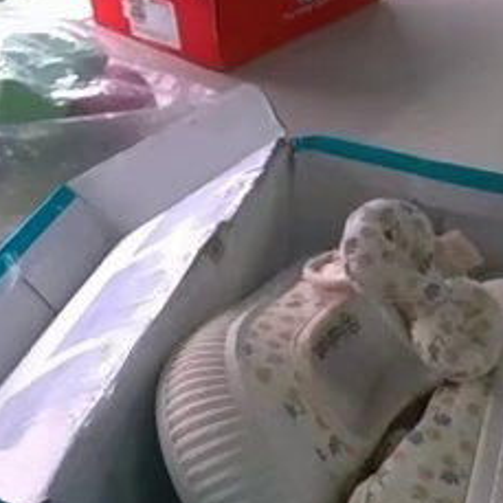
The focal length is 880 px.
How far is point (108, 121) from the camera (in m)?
0.438
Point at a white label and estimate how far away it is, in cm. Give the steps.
Pixel: (150, 14)
Edges: (124, 10), (177, 26)
Span in pixels = sqrt((177 - 124)^2 + (26 - 10)^2) = 55 px
Actual span: about 3.7 cm
Depth = focal length * actual span / span in pixels = 880 * 3.7 / 55 = 59.2 cm
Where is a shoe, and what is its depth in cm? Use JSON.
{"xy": [282, 396], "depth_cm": 27.2}
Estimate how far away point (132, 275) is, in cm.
32.4
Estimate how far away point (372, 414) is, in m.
0.286
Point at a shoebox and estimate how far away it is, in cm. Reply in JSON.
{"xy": [218, 7], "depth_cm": 52.8}
